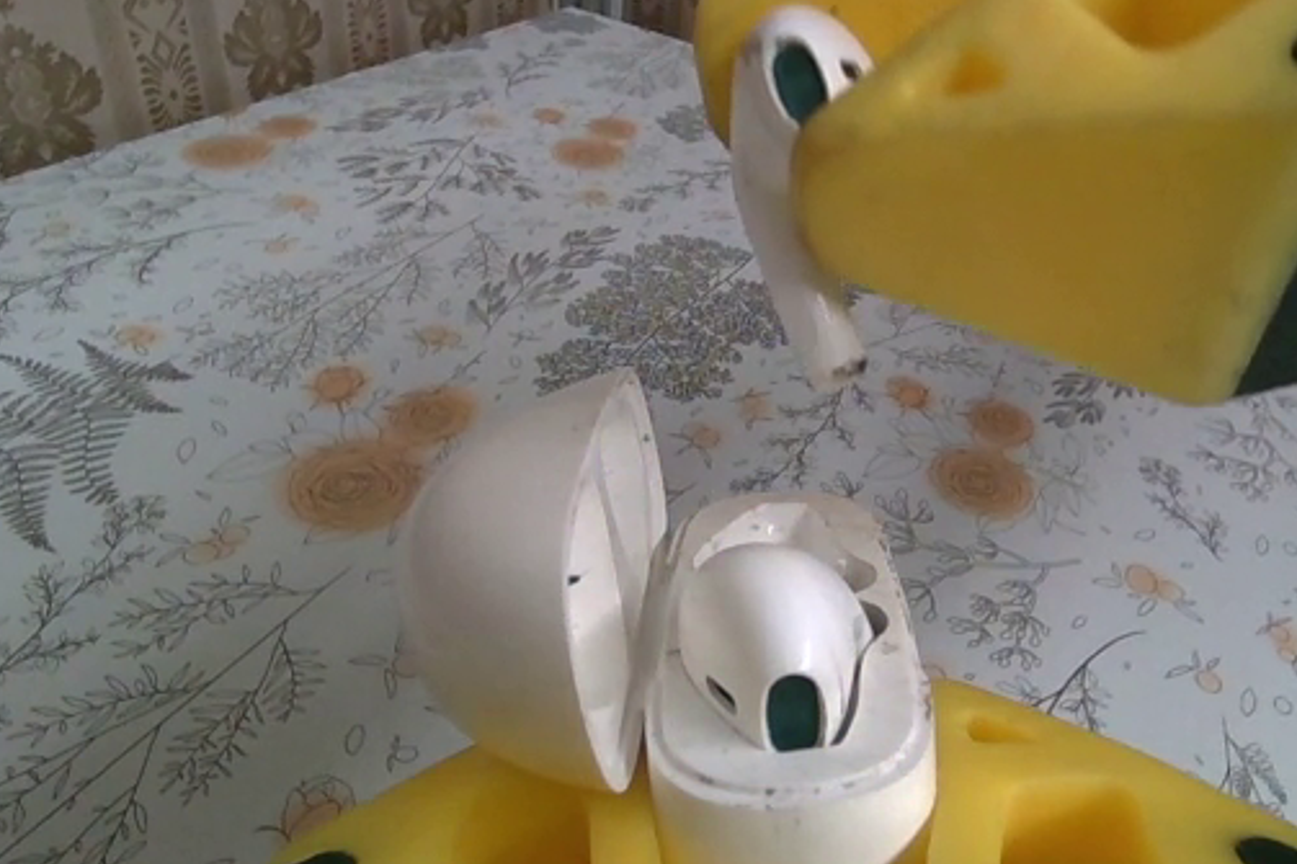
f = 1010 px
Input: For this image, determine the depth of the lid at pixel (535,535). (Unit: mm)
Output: That's 64mm.
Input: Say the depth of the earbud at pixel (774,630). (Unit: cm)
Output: Roughly 6.6cm.
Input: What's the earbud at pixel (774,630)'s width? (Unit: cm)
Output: About 1.3cm across.
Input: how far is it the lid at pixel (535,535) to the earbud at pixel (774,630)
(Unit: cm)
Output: Estimated: 1.7cm.
